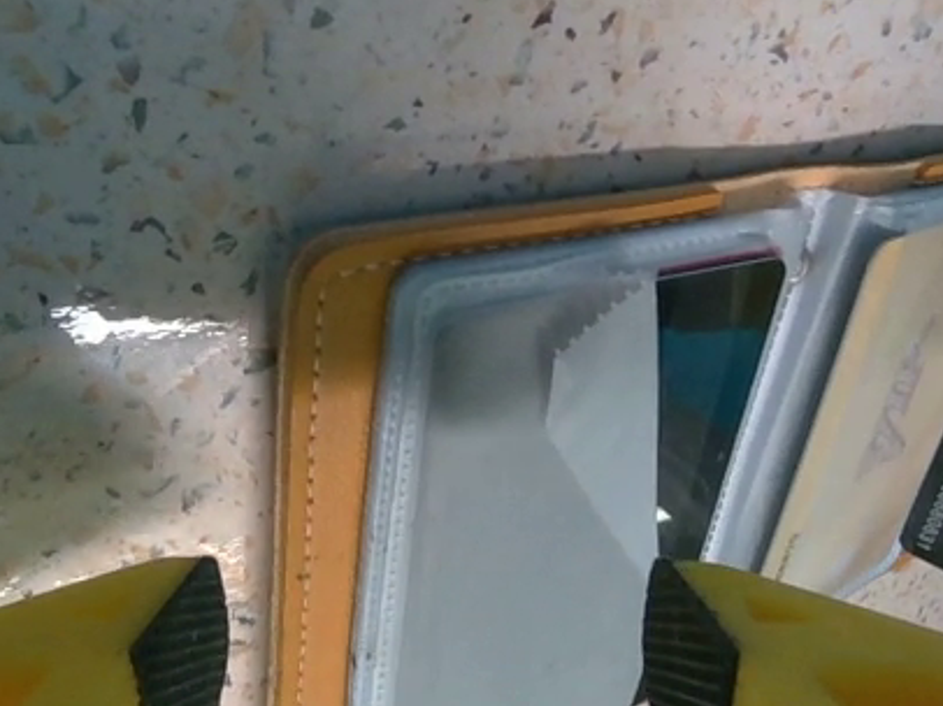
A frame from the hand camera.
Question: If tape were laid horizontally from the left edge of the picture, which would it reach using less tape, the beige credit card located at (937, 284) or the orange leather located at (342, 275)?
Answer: The orange leather.

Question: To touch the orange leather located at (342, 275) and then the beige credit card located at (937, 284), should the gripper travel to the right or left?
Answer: Right.

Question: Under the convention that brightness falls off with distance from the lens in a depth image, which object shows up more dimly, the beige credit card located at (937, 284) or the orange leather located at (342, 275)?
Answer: The beige credit card.

